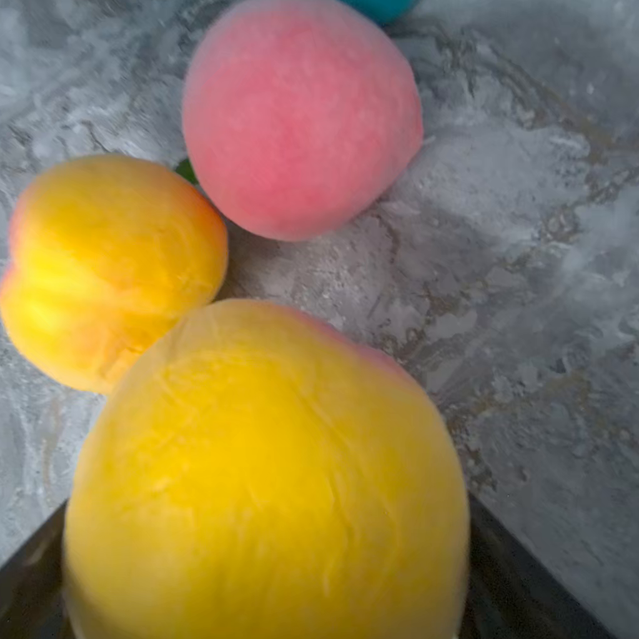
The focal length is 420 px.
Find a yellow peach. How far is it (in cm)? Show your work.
Position in the image: (118, 239)
Opposite edges: (10, 338), (187, 183)
Apparent span = √((187 − 10)² + (338 − 183)²) = 235 px
Physical span ≈ 7.4 cm
Distance = focal length × physical span / apparent span = 420 × 7.4 / 235 = 13.2 cm
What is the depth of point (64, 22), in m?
0.270
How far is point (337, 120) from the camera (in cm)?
11.4
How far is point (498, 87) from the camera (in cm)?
15.8
